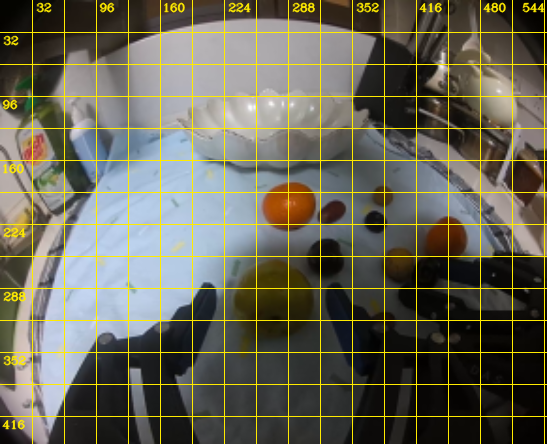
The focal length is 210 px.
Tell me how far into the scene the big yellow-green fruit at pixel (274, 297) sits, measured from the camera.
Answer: 10.4 cm
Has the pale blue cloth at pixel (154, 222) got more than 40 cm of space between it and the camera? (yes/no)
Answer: no
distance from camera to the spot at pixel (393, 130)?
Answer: 34.9 cm
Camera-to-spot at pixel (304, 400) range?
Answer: 9.3 cm
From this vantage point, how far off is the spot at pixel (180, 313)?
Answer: 8.3 cm
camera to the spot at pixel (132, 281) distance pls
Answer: 15.4 cm
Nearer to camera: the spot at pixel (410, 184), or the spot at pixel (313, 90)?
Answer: the spot at pixel (410, 184)
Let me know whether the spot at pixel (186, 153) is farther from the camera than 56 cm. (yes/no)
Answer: no
